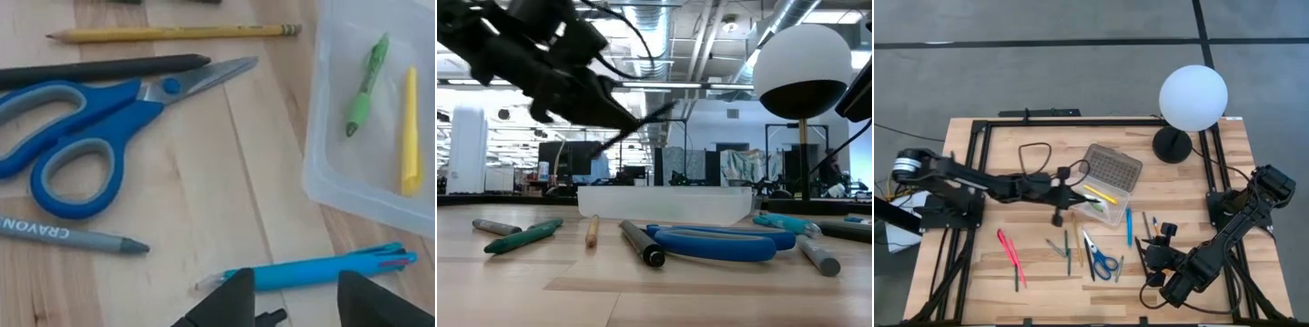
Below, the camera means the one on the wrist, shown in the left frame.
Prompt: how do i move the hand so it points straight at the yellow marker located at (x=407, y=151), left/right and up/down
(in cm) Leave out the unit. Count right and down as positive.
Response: [10.0, 0.0]

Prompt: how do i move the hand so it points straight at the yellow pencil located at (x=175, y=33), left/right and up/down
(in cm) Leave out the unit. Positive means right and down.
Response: [-6.9, -8.0]

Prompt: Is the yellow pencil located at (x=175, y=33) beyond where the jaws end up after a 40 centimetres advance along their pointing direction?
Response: No.

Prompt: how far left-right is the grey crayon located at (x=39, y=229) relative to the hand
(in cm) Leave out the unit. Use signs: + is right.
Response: -11.1

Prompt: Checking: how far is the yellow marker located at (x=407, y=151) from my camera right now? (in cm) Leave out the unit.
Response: 29.0

